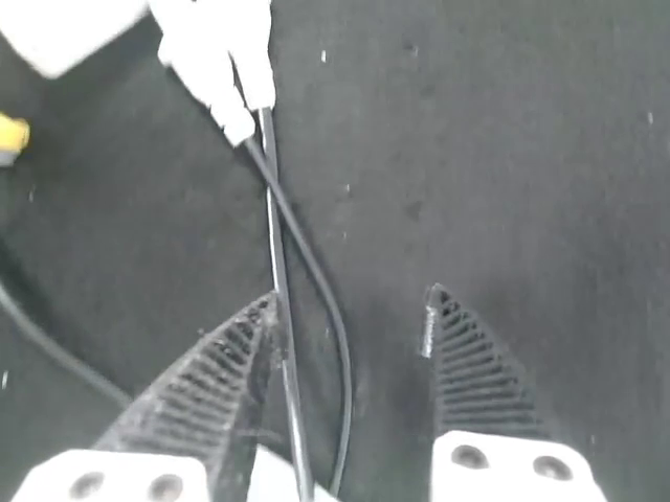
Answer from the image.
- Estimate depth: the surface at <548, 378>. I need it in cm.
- 17.6 cm.
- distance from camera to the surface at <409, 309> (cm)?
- 17.1 cm.
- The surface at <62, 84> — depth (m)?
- 0.160 m.
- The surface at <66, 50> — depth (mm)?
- 151 mm.
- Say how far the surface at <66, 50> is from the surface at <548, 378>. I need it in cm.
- 19.9 cm.
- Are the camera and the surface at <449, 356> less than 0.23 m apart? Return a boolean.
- True
